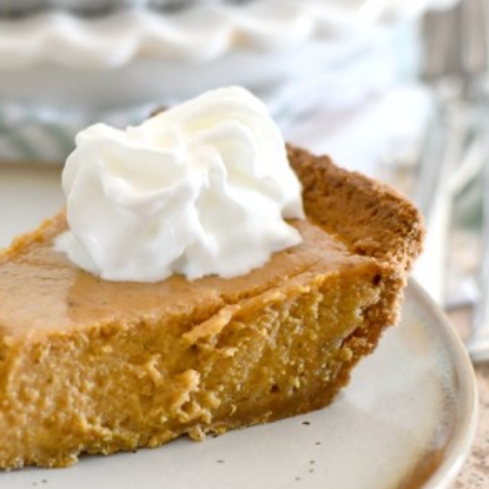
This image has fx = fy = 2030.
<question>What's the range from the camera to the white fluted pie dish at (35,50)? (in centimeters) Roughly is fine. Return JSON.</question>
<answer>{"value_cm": 52}</answer>
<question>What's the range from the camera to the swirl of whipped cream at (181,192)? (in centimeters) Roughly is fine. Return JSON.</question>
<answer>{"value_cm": 43}</answer>
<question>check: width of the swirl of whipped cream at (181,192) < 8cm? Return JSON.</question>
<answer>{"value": true}</answer>
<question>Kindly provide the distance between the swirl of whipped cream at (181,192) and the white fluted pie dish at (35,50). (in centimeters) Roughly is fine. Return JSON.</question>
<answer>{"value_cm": 10}</answer>
